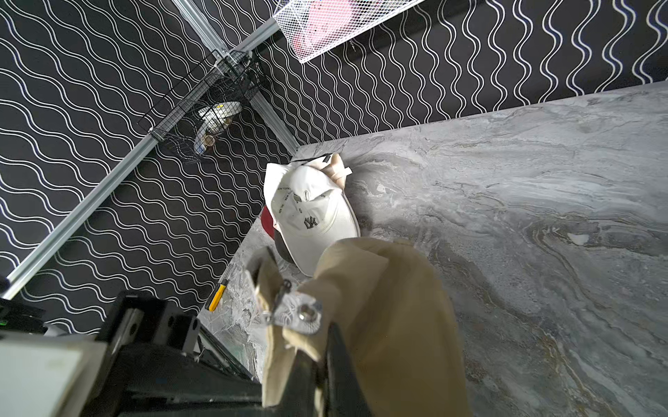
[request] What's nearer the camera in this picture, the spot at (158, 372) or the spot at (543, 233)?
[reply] spot at (158, 372)
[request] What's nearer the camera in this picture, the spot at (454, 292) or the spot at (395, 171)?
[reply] spot at (454, 292)
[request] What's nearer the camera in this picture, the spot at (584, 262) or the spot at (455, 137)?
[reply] spot at (584, 262)
